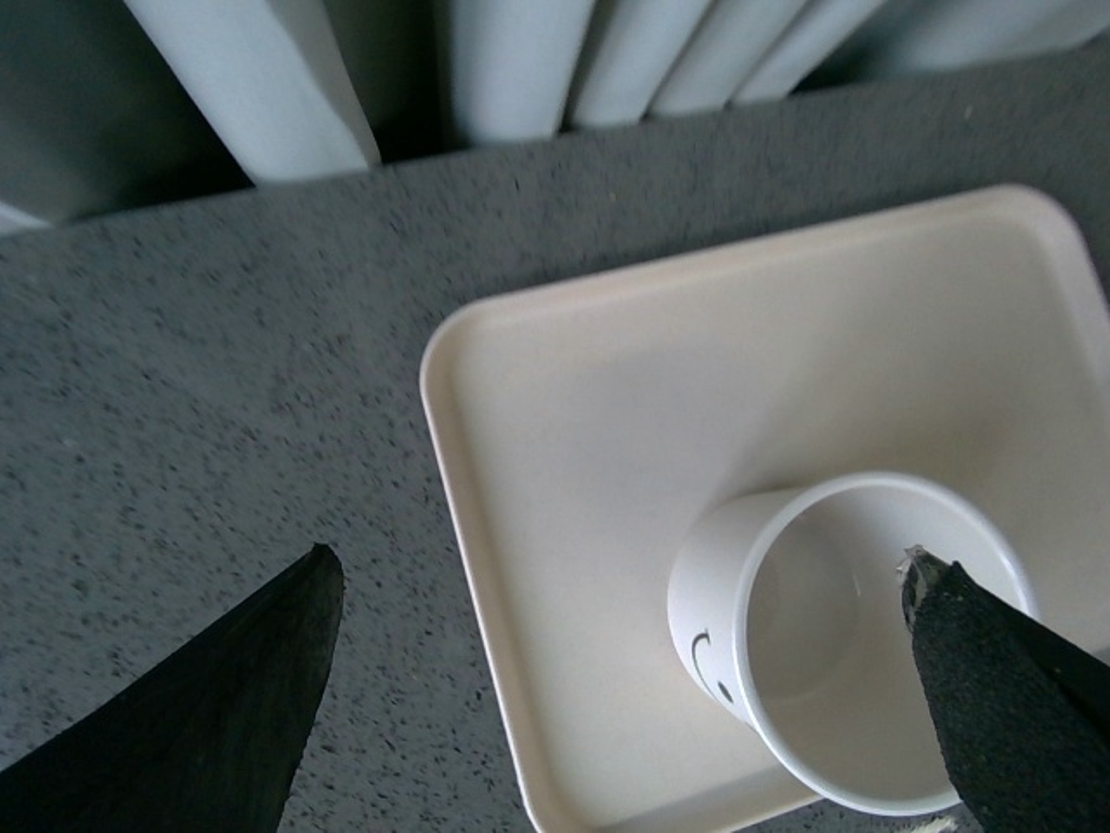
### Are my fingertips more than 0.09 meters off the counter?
Yep.

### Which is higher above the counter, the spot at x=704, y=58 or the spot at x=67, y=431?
spot at x=704, y=58

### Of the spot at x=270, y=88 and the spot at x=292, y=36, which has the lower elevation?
spot at x=270, y=88

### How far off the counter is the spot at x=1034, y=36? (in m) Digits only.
0.015

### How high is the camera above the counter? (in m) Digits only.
0.281

